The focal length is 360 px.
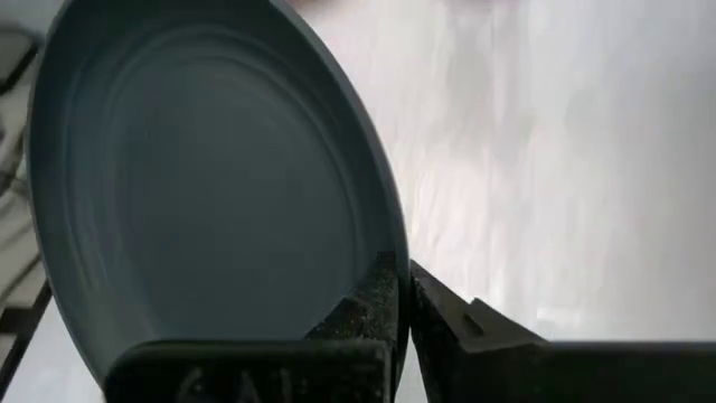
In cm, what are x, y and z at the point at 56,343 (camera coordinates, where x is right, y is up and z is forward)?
(-23.9, -11.0, 28.3)

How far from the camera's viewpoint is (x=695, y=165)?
26.5 cm

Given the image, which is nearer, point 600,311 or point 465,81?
point 600,311

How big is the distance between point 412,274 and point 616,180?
0.26 metres

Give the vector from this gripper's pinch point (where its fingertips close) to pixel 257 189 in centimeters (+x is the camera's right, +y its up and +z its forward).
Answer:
(-4.9, 2.4, 2.9)

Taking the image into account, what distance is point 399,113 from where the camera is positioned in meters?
0.32

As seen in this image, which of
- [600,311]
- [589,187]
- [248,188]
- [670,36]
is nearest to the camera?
[248,188]

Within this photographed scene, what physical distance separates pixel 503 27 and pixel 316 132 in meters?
0.30

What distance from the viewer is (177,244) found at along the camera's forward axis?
15.7 cm

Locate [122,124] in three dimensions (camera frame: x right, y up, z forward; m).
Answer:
(-0.105, 0.035, 0.159)

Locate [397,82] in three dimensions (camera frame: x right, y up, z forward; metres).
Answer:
(0.036, 0.113, 0.339)

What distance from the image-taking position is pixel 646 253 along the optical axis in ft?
0.81

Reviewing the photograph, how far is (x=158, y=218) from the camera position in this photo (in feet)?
0.52

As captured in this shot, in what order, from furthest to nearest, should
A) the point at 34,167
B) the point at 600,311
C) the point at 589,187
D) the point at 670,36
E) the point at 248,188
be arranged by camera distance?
the point at 670,36
the point at 589,187
the point at 600,311
the point at 34,167
the point at 248,188

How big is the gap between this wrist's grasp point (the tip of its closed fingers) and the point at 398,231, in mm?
11

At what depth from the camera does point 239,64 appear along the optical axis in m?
0.13

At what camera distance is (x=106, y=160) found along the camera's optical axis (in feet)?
0.54

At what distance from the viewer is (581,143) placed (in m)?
0.29

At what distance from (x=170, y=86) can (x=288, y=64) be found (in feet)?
0.19

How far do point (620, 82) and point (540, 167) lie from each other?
10.8 centimetres

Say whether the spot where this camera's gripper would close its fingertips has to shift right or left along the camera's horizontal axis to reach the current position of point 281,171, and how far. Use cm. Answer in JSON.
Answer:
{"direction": "left", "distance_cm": 3.9}

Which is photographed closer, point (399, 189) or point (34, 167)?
point (34, 167)

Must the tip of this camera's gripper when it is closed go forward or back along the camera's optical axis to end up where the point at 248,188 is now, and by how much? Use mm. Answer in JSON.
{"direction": "forward", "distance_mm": 30}

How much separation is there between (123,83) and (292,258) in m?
0.10

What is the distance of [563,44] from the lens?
326 millimetres

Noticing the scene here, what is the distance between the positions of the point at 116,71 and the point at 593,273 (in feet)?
0.98
